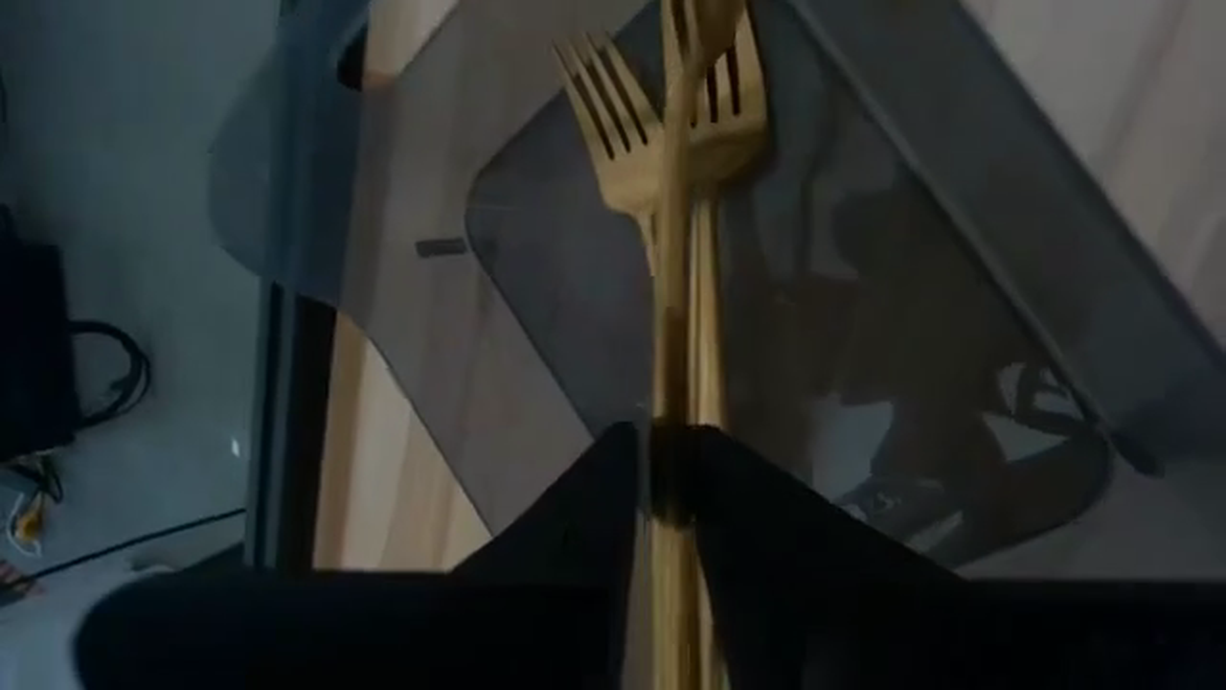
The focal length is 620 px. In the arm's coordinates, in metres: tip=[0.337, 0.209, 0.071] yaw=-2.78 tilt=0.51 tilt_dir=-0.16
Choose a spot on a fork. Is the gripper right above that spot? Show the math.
Fork: at (619, 121)
Spot straight below the gripper: (771, 393)
Gap right in the image ≈ -0.042 m
Gap up in the image ≈ 0.077 m
Image right, in the arm's axes = (cos(yaw), sin(yaw)) = (cos(-2.78), sin(-2.78)) = (-0.935, -0.354)
Image up, in the arm's axes = (-sin(yaw), cos(yaw)) = (0.354, -0.935)
Move = gap right · image right + gap up · image up = -0.042 · (-0.935, -0.354) + 0.077 · (0.354, -0.935) = (0.067, -0.057) m
New position = tip + move = (0.337, 0.209) + (0.067, -0.057) = (0.404, 0.152) m
Distance to move = √(0.067² + (-0.057)²) = 0.088 m
Lined up (within 0.02 m)? 0.088 ≥ 0.02, so no
